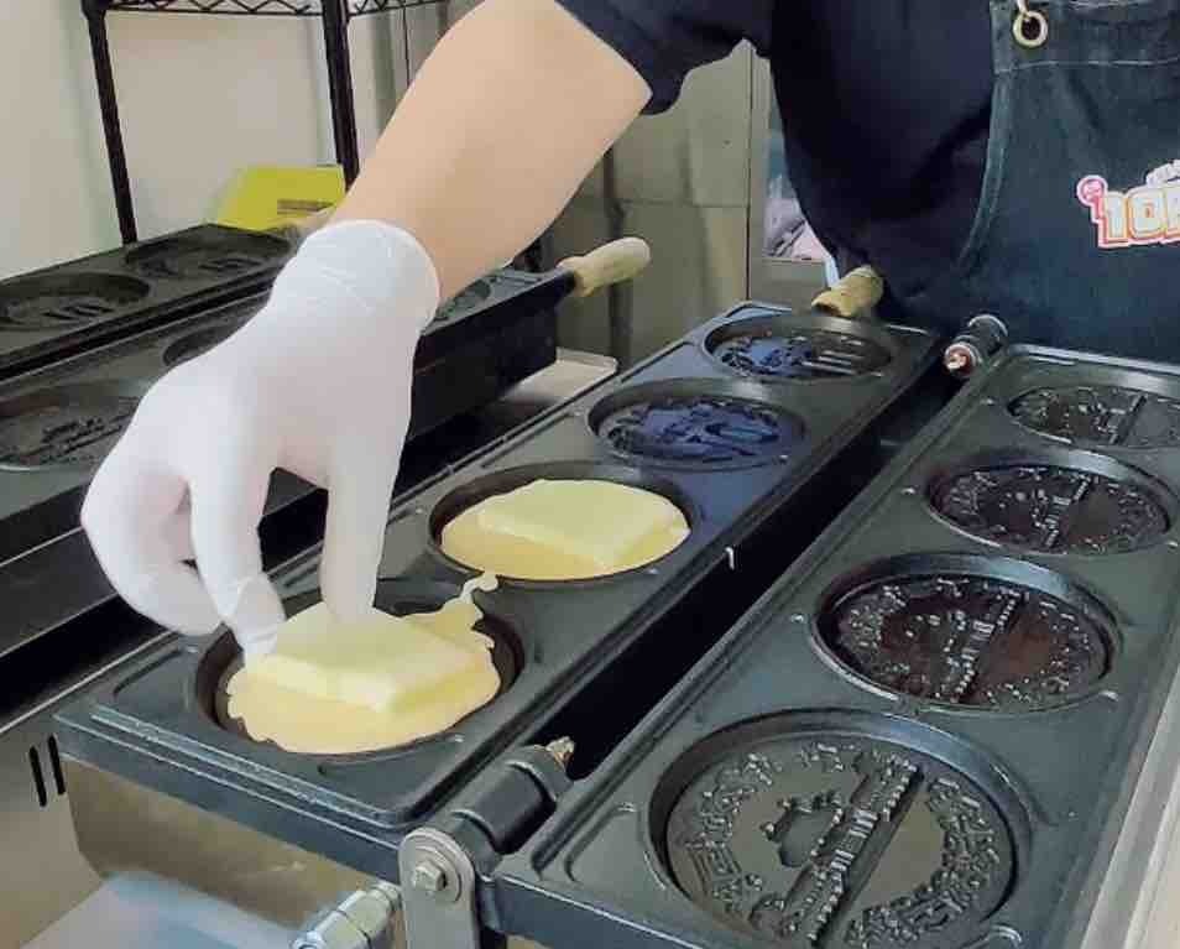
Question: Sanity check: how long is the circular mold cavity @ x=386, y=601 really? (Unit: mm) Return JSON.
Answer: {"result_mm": 115}

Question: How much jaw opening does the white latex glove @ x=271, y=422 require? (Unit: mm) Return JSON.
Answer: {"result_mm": 88}

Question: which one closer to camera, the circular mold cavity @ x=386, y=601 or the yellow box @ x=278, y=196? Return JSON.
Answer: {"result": "circular mold cavity"}

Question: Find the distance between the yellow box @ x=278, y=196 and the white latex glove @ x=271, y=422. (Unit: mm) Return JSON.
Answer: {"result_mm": 687}

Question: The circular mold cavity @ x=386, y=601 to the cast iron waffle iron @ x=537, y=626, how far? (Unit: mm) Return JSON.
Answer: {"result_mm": 68}

